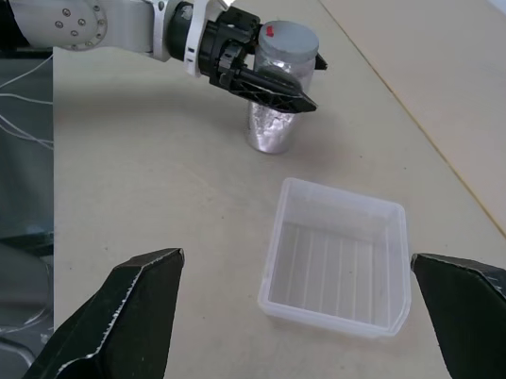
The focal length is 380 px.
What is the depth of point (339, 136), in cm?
40.6
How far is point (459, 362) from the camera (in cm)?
8.2
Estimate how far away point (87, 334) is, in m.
0.06
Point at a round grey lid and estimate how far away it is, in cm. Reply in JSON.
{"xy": [287, 41], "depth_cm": 29.8}
